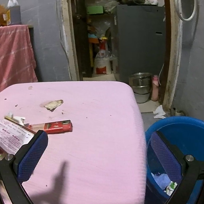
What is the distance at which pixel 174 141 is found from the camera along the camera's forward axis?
325 mm

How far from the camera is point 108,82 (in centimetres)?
34.3

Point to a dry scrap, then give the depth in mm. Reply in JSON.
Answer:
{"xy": [54, 104], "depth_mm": 262}

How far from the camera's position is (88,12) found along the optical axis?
1425 millimetres

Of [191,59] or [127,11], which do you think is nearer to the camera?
[191,59]

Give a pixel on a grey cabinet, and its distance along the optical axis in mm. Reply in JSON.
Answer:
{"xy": [139, 41], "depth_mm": 990}

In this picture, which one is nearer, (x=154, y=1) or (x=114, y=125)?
(x=114, y=125)

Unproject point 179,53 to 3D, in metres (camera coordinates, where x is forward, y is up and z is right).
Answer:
(0.678, 0.319, 0.533)

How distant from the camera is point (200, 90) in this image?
0.612 m

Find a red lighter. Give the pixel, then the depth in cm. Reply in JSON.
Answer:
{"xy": [57, 127], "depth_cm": 18.9}

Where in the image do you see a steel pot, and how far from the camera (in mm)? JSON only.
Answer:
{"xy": [140, 84], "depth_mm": 971}

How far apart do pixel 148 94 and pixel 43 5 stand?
1.055m

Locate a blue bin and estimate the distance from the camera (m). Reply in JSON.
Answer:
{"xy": [199, 132], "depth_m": 0.270}

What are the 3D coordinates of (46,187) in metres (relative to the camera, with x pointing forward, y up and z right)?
(0.106, -0.100, -0.062)

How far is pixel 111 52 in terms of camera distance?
159.0 cm

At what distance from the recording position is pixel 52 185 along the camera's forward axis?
4.33 inches

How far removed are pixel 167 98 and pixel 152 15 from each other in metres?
0.759

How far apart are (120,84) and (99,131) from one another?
173mm

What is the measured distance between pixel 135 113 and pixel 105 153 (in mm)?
98

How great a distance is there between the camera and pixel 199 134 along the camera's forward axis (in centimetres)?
27.2

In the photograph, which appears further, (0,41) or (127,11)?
(127,11)

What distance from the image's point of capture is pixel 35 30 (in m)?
0.609
